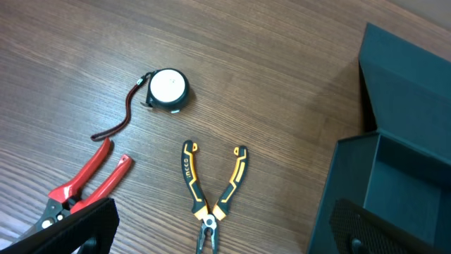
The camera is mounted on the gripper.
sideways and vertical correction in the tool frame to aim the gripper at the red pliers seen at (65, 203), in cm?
Left: 19.4 centimeters, then down: 13.1 centimeters.
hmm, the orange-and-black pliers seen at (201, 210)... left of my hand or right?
Left.
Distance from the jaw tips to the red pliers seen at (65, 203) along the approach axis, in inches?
5.3 inches.
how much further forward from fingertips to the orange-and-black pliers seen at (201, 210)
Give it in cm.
14.4 centimeters.
